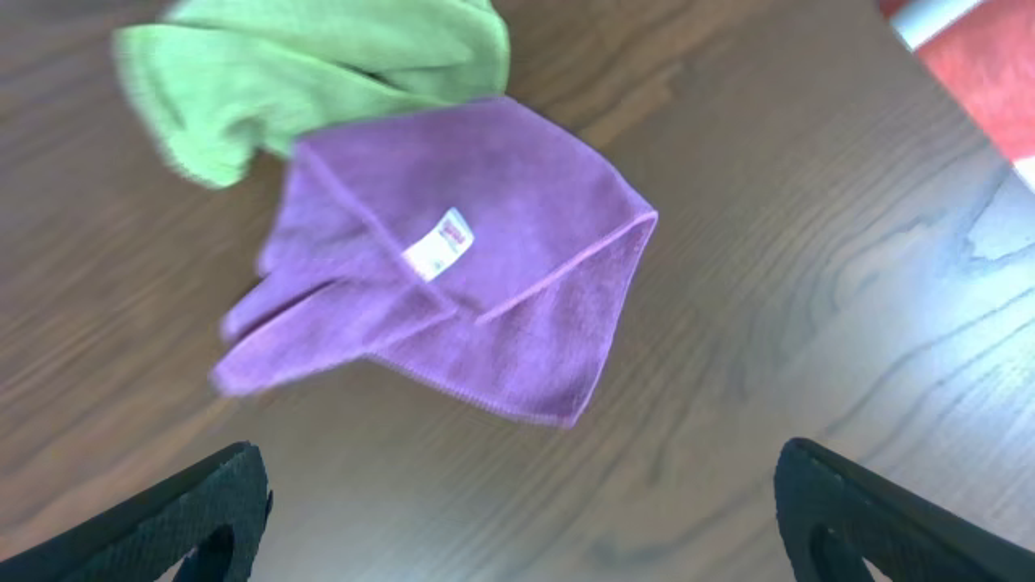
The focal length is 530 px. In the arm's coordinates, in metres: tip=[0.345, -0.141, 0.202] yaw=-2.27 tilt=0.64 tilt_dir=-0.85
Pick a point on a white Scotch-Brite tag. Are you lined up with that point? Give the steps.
White Scotch-Brite tag: at (432, 253)
Where the gripper would land if lowered vertically: (472, 424)
Gap right in the image ≈ -0.025 m
Gap up in the image ≈ 0.090 m
Image right, in the arm's axes = (cos(yaw), sin(yaw)) = (cos(-2.27), sin(-2.27)) = (-0.644, -0.765)
Image up, in the arm's axes = (-sin(yaw), cos(yaw)) = (0.765, -0.644)
Move = gap right × image right + gap up × image up = -0.025 × (-0.644, -0.765) + 0.090 × (0.765, -0.644) = (0.085, -0.039) m
Target = tip + move = (0.345, -0.141) + (0.085, -0.039) = (0.430, -0.180) m
Length of the move = √(0.085² + (-0.039)²) = 0.094 m
Lined up (within 0.02 m)? 0.094 ≥ 0.02, so no
